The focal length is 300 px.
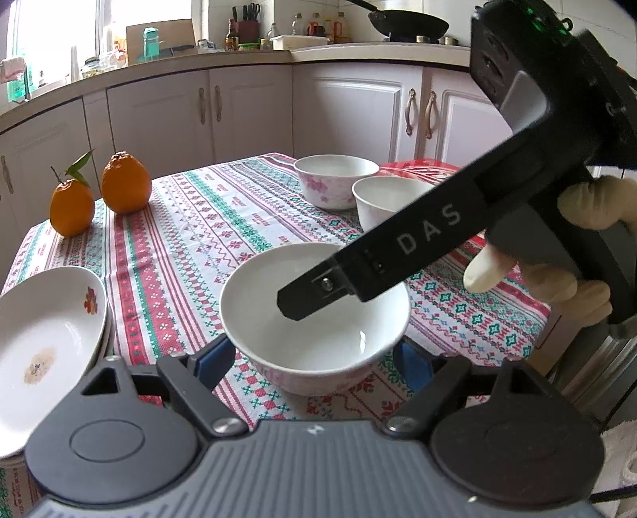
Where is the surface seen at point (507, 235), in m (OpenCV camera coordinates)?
(0.088, -0.015, 0.116)

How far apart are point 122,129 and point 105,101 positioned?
127mm

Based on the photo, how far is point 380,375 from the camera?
18.3cm

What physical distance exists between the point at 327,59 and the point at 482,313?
0.998 m

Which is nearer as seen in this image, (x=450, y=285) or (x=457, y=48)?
(x=450, y=285)

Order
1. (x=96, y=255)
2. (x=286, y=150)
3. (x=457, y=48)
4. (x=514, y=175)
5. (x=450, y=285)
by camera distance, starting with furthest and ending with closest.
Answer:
(x=286, y=150), (x=457, y=48), (x=96, y=255), (x=450, y=285), (x=514, y=175)

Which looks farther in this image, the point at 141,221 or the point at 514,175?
the point at 141,221

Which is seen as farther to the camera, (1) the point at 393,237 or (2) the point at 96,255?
(2) the point at 96,255

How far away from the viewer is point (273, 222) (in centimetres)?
35.2

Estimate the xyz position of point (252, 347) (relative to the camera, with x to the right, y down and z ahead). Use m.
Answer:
(-0.035, 0.043, 0.156)

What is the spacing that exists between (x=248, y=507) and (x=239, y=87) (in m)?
1.220

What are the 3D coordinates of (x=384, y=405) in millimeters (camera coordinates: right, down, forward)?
(42, 84, 164)

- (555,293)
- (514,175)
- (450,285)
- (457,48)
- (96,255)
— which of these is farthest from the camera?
(457,48)

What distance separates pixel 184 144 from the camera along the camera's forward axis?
0.960 metres

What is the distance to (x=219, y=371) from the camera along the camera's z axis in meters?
0.119

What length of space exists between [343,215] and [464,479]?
34.3 cm

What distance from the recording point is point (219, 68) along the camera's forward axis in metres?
0.875

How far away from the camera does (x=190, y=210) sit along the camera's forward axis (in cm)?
38.4

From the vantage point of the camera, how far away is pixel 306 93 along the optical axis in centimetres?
106.0

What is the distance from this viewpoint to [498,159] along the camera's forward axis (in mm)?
71

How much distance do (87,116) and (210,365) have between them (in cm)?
104.3

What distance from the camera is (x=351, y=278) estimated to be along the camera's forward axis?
0.298ft

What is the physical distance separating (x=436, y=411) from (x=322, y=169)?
393 mm
